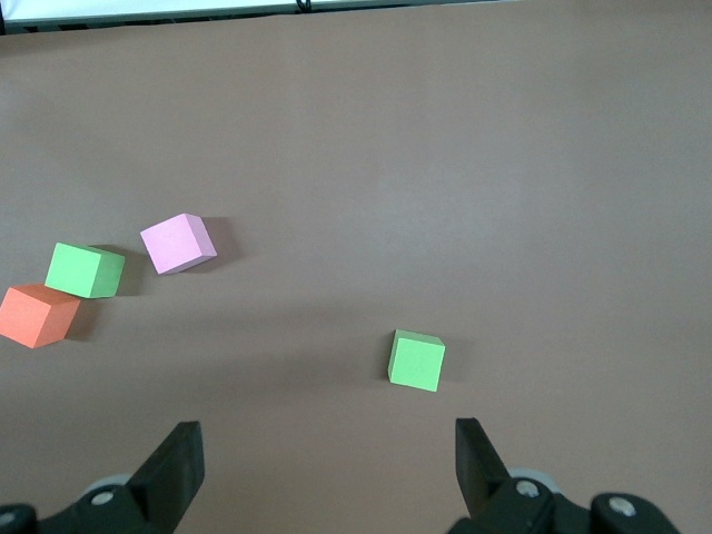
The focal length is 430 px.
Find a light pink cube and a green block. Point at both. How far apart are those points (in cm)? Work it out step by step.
Light pink cube: pixel (179, 244), depth ≈ 54.2 cm
Green block: pixel (82, 272), depth ≈ 54.6 cm
Offset across the image ≈ 13.1 cm
Depth offset = 54.6 − 54.2 = 0.4 cm
Total distance = √(offset across the image² + depth offset²) = √(13.1² + 0.4²) = 13.1 cm
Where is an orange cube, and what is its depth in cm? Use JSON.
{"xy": [38, 314], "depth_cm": 54.6}
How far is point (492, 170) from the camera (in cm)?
59.6
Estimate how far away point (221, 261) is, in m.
0.605
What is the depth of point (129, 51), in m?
0.596
